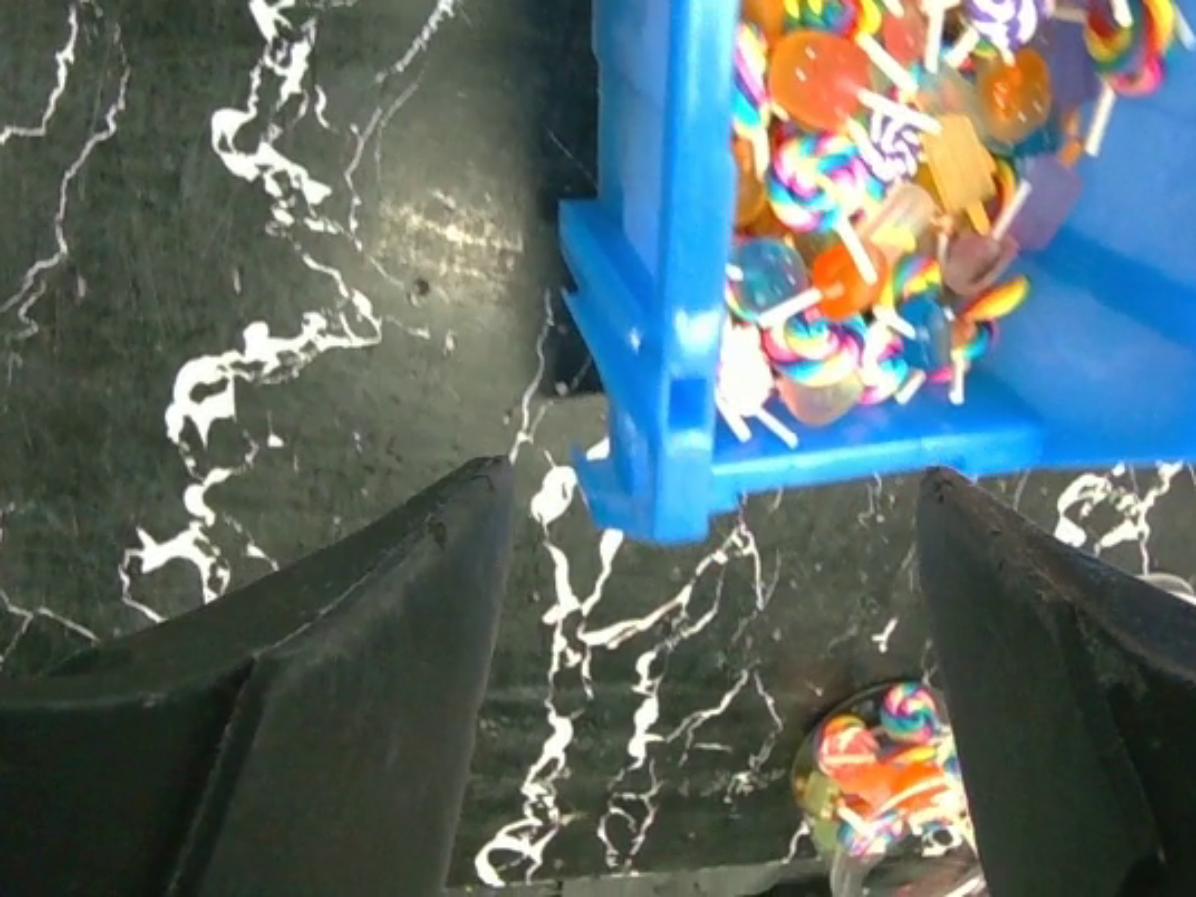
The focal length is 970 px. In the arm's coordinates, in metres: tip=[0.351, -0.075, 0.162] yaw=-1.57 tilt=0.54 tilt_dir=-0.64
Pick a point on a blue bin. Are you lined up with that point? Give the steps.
Blue bin: pixel (1121, 378)
Going straight down, the gripper lands at: (633, 363)
Offset right in the image ≈ 0.140 m
Offset up in the image ≈ -0.034 m
Image right, in the arm's axes = (cos(yaw), sin(yaw)) = (cos(-1.57), sin(-1.57)) = (0.001, -1.000)
Image up, in the arm's axes = (-sin(yaw), cos(yaw)) = (1.000, 0.001)
Move = offset right × image right + offset up × image up = 0.140 × (0.001, -1.000) + (-0.034) × (1.000, 0.001) = (-0.034, -0.140) m
Target = tip + move = (0.351, -0.075) + (-0.034, -0.140) = (0.317, -0.215) m
Distance to move = √((-0.034)² + (-0.140)²) = 0.144 m
Lined up (within 0.02 m)? 0.144 ≥ 0.02, so no
